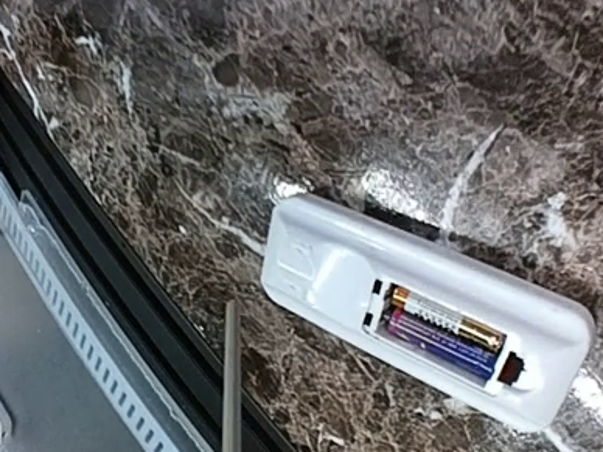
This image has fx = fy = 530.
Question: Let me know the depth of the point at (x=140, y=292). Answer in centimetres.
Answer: 31.0 centimetres

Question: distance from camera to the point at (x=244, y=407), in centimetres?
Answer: 27.5 centimetres

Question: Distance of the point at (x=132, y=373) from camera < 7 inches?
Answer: no

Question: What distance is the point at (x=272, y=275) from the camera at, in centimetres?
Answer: 21.9 centimetres

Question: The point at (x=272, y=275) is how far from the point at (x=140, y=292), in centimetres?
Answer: 12.7 centimetres

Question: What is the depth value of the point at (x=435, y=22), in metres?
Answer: 0.176 metres

